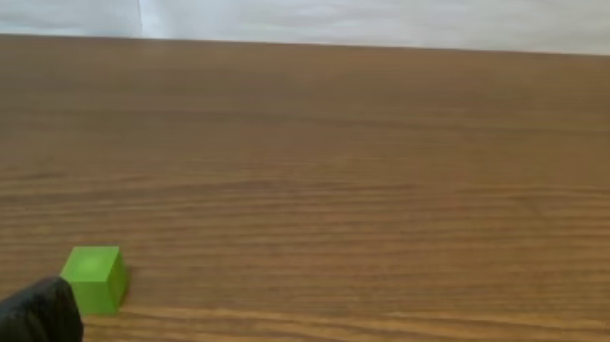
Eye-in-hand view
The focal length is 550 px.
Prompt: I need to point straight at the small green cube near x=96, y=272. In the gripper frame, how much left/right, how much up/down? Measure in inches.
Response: left by 5.5 in, down by 5.1 in

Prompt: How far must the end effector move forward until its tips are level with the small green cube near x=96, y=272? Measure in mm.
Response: 154 mm

